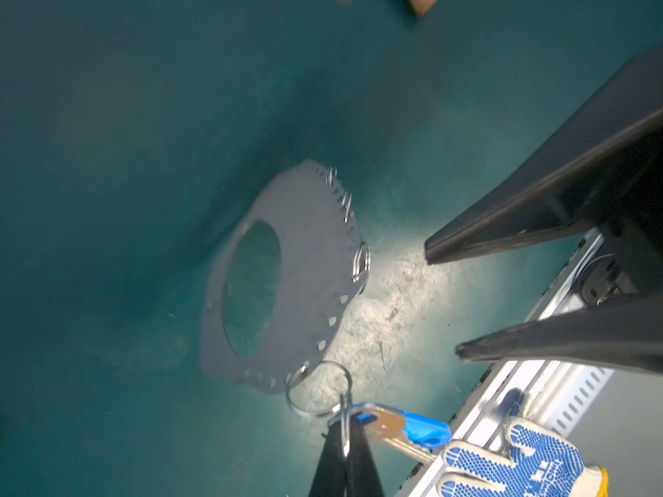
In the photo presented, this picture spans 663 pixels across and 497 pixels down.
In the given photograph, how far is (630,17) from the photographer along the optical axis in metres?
0.295

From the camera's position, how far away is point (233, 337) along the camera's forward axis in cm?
23.8

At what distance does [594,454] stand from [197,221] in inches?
19.96

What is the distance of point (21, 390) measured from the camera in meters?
0.214

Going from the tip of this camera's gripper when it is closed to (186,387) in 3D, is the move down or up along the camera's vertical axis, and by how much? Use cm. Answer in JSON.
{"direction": "down", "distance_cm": 5.1}

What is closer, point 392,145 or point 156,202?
point 156,202

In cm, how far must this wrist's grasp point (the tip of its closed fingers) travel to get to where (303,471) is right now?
21.7

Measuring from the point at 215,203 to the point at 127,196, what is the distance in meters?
0.062

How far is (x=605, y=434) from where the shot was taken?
0.308m

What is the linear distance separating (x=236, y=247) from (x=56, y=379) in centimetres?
16.6

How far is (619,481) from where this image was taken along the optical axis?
31.5cm

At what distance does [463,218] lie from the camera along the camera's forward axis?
97 millimetres

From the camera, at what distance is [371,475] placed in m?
0.065

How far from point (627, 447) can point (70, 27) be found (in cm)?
68.0

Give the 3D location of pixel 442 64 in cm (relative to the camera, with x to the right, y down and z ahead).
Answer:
(10.1, -15.4, 26.3)

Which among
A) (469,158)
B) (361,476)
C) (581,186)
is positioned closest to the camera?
(361,476)

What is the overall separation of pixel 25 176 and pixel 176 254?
10.8 centimetres

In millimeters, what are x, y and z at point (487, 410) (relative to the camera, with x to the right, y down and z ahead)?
(170, 165, 282)

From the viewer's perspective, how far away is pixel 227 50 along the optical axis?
23.4 centimetres

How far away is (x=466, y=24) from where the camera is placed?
0.265 m

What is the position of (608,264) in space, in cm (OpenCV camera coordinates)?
(31.0, 1.6, 29.6)

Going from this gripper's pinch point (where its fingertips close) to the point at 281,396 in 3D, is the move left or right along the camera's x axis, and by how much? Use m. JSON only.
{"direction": "left", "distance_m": 0.048}

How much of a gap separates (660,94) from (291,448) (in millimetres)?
303

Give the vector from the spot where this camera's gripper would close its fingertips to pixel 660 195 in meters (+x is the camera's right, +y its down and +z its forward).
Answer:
(0.098, -0.075, -0.006)

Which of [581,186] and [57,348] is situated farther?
[57,348]

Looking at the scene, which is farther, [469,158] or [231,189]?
[469,158]

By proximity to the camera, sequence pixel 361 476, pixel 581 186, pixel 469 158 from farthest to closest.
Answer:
pixel 469 158 → pixel 581 186 → pixel 361 476
